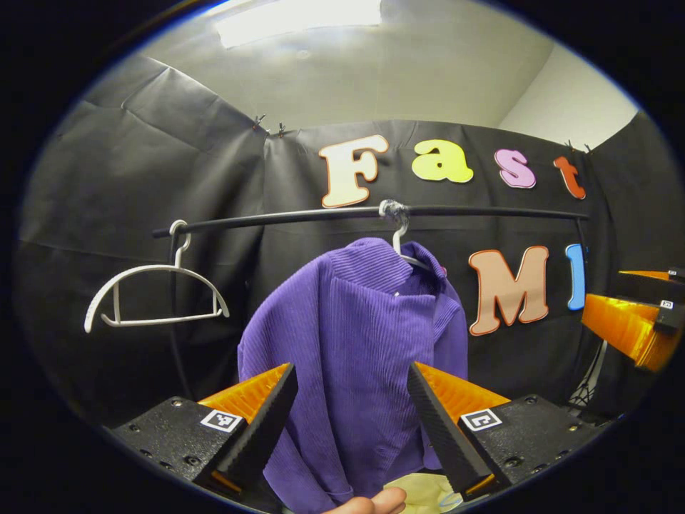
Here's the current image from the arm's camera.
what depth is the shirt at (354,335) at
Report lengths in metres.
Looks like 0.187 m.

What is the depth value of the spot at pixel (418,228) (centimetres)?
63.2 cm.

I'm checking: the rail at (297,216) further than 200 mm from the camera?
yes

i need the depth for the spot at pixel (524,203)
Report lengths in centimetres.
About 58.6 cm from the camera.

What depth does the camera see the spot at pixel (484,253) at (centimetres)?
Approximately 54.6 cm.

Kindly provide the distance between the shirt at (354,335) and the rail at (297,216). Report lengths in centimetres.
Approximately 19.5 cm.

